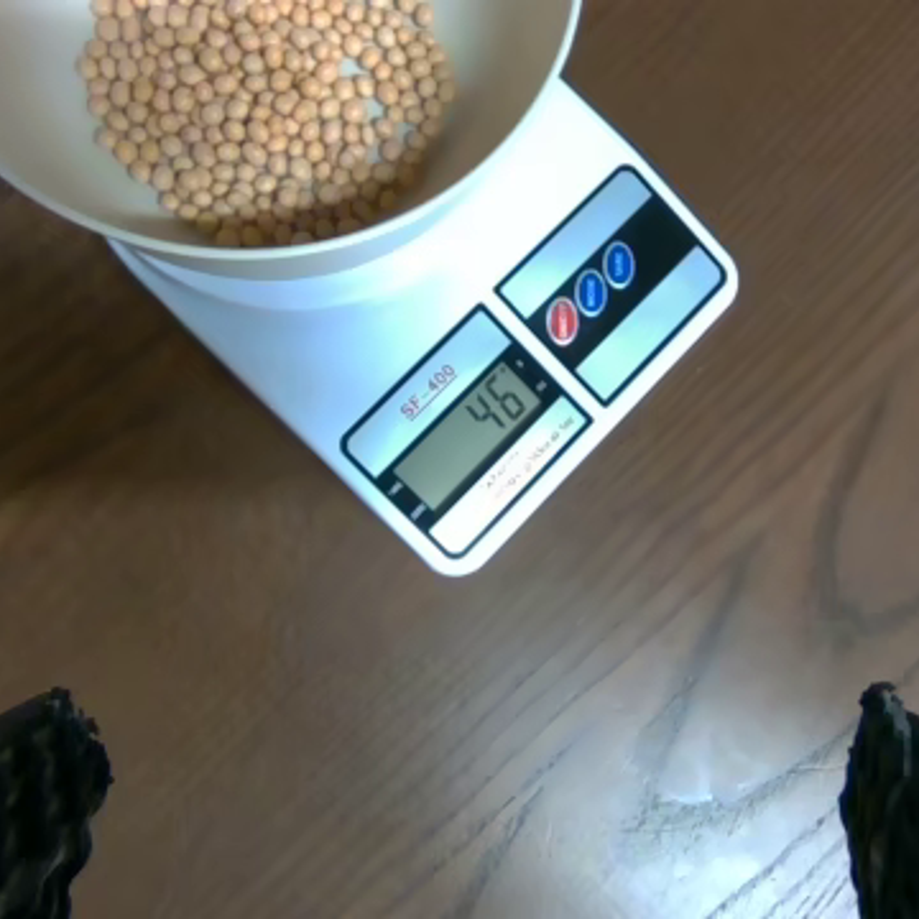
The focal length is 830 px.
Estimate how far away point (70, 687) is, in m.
0.268
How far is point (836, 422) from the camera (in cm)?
30.7
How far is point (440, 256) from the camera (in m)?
0.276
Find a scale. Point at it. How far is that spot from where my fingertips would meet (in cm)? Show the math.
Where the fingertips would meet: pixel (472, 754), depth ≈ 9.5 cm
Scale: pixel (455, 361), depth ≈ 27.5 cm
Ahead = object depth − fingertip depth = 27.5 − 9.5 = 18.0 cm
Right of the fingertips ≈ -0.8 cm
Down from the fingertips ≈ -6.7 cm
Straight-line distance = √(ahead² + right² + down²) = √(18.0² + (-0.8)² + (-6.7)²) = 19.2 cm
